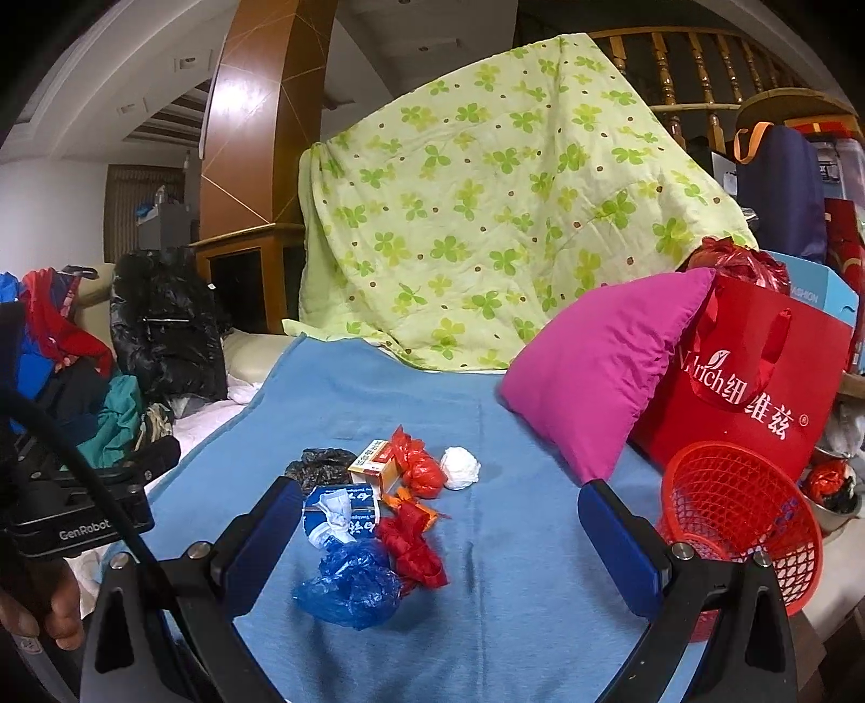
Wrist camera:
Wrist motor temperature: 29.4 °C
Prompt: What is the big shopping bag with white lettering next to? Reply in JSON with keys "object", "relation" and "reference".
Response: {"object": "shopping bag", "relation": "next to", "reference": "cushion"}

Prompt: Next, the distance between the small orange-and-white carton at pixel (x=376, y=463) and the blue plastic bag at pixel (x=349, y=587). Measure in cm. Leave out the unit.
Response: 19.8

Prompt: How far are the red wrapper at pixel (x=414, y=546) and the blue blanket at pixel (x=508, y=411) from each other, in cm? Leave out the unit.
Response: 39.7

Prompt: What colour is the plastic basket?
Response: The plastic basket is red.

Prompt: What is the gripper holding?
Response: Nothing, its jaws are open.

Prompt: The blue plastic bag at pixel (x=349, y=587) or the blue box at pixel (x=364, y=523), which one's closer?
Response: blue plastic bag

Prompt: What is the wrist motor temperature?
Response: The wrist motor temperature is 29.4 °C.

Prompt: For the white paper ball at pixel (x=459, y=468) and the blue blanket at pixel (x=508, y=411), whose distance to the camera is larger?
Response: blue blanket

